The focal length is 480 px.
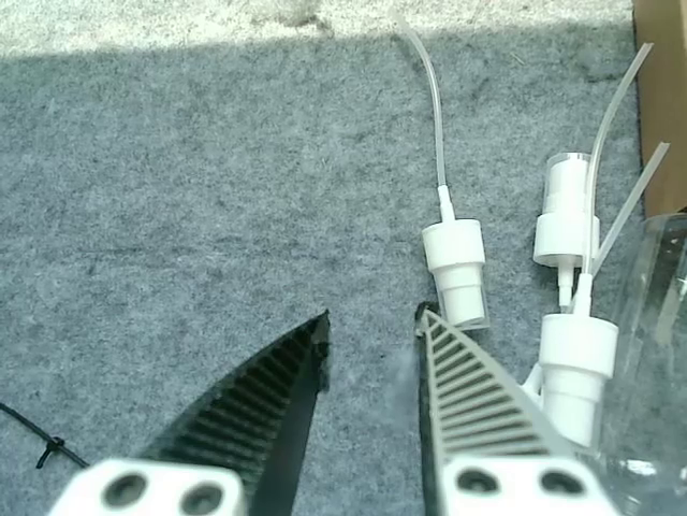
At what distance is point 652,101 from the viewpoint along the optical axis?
187mm

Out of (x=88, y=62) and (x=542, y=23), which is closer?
(x=542, y=23)

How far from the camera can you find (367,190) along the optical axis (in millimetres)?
211

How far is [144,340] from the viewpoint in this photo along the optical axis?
21.2cm

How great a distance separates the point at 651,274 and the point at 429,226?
0.280 ft

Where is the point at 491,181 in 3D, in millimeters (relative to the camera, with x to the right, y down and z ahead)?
(62, -32, 204)

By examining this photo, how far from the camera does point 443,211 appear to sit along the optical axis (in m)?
0.200

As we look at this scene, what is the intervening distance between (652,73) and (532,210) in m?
0.068

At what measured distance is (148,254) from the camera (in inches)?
8.68

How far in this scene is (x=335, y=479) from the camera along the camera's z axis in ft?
0.614

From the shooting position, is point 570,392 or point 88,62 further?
point 88,62

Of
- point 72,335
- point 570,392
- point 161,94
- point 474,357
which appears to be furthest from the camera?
point 161,94

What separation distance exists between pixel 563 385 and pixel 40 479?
0.212 metres

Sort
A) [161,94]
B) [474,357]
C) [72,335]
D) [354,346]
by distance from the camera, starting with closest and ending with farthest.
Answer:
1. [474,357]
2. [354,346]
3. [72,335]
4. [161,94]

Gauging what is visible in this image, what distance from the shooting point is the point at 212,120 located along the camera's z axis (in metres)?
0.231

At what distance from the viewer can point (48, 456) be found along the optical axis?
0.680ft

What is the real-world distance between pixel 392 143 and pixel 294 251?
64 millimetres

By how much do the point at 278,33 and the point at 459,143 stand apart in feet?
0.343

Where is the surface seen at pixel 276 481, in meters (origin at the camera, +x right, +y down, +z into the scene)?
(-0.013, 0.042, 0.091)

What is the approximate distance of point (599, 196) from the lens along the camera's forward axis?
195mm

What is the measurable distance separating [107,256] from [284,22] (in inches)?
5.51

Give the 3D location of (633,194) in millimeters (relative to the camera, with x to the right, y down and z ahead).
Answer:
(112, -25, 187)
